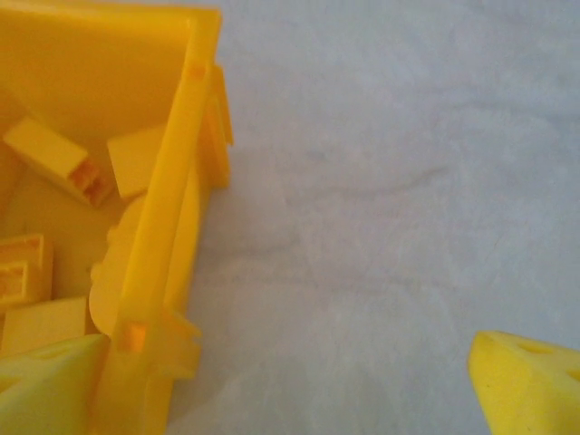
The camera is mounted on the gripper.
offset from gripper axis to the yellow-orange bin at column 115, row 126 (m; positive means right and up):
(-0.08, 0.04)
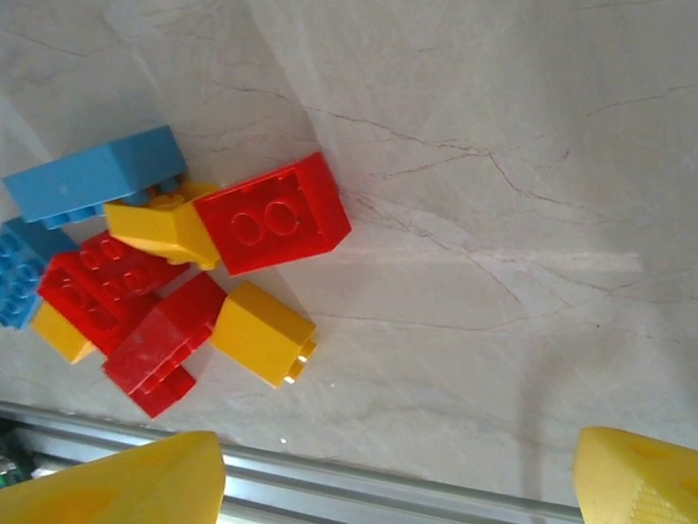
offset from gripper axis to the blue lego at column 67, row 190 (m; count right and up as positive):
(-0.12, 0.02)
